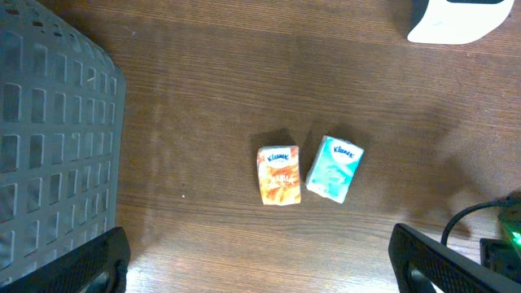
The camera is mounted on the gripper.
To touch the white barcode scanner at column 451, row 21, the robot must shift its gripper 22.1cm right, 7.0cm up and 26.6cm forward.
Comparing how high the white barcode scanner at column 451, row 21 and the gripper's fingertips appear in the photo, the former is higher.
